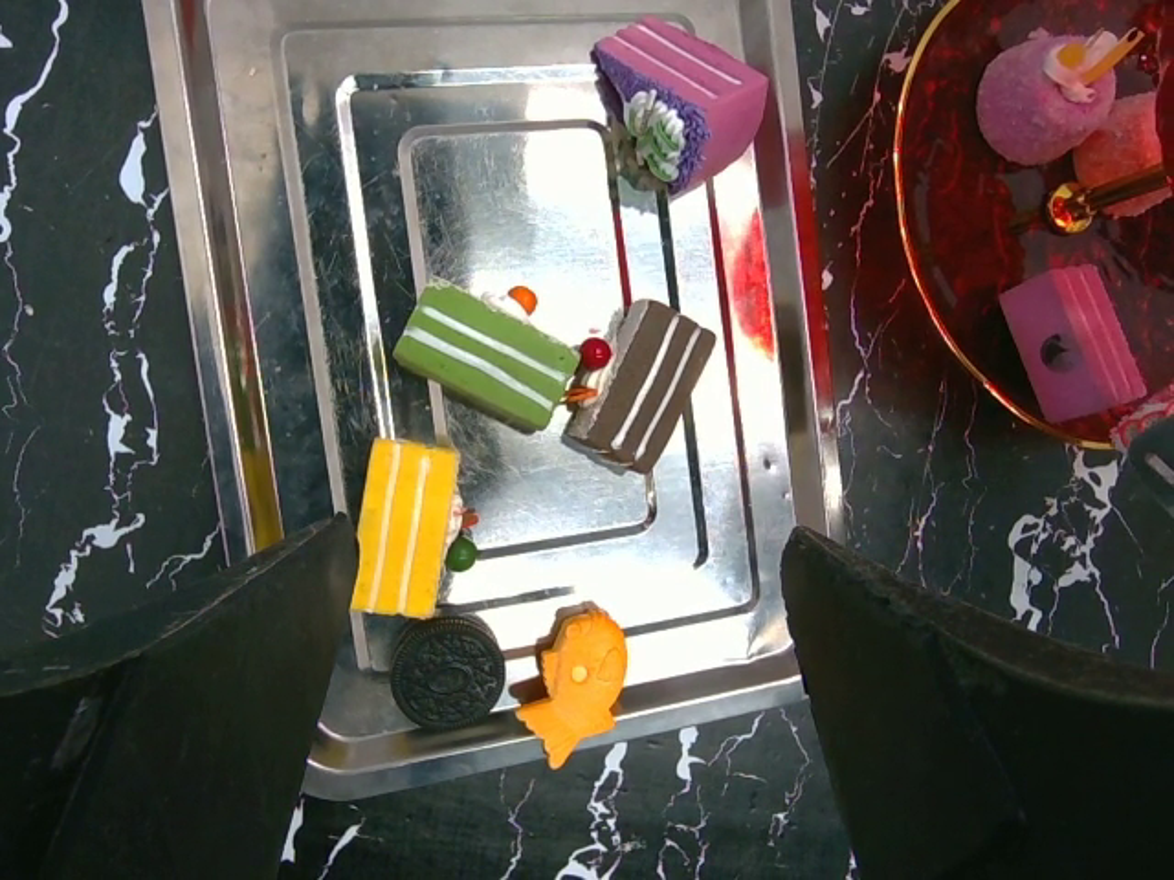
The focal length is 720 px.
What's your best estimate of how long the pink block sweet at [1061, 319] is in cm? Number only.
6.5
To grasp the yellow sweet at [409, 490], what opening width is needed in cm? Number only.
3.0
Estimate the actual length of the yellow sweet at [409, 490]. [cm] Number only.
6.3
